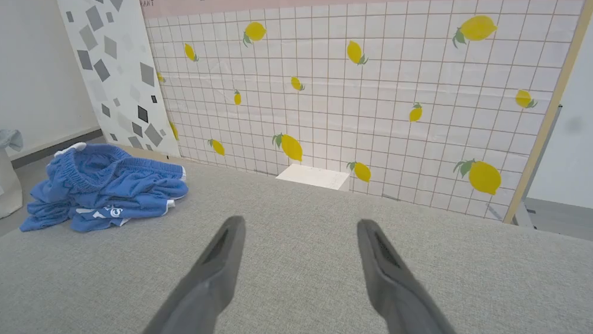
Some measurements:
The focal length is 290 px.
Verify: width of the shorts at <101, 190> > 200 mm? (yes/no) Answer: No
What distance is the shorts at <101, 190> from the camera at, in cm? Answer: 35.5
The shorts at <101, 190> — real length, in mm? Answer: 202
